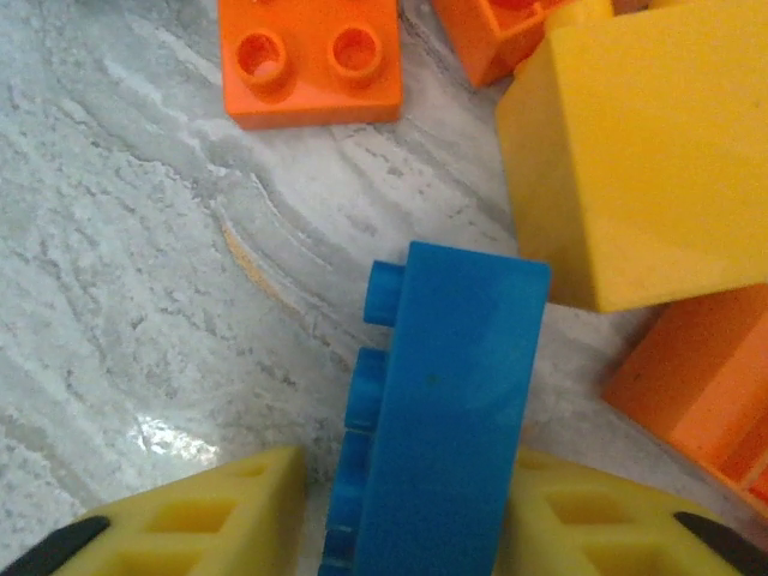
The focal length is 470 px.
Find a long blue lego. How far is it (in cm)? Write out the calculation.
Location: (436, 407)
Edge pixels: (348, 404), (517, 434)
Size in the image = sqrt((517 - 348)^2 + (434 - 404)^2) = 172 px
Real size ≈ 2.3 cm
Distance from the camera = focal length * real size / size in the image = 470 * 2.3 / 172 = 6.3 cm
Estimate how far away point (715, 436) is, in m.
0.08
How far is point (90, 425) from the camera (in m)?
0.09
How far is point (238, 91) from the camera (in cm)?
8.2
